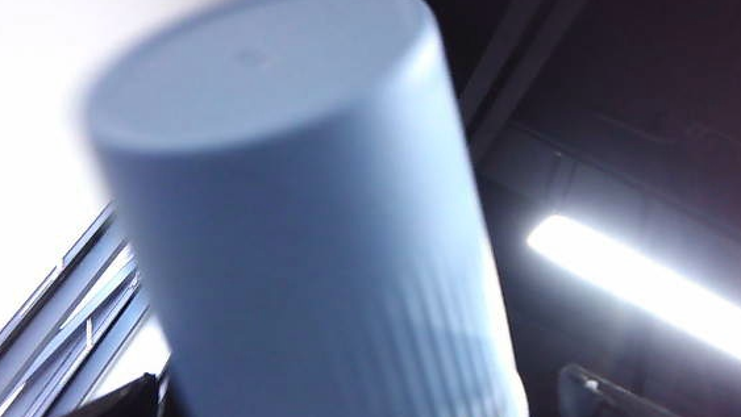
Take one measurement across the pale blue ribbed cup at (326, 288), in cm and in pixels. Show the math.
Actual size ≈ 6.1 cm
Edges: (170, 342), (485, 234)
Size in pixels = √((485 − 170)² + (342 − 234)²) = 333 px
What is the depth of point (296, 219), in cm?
8.7
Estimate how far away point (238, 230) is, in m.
0.088
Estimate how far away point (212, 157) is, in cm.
8.2
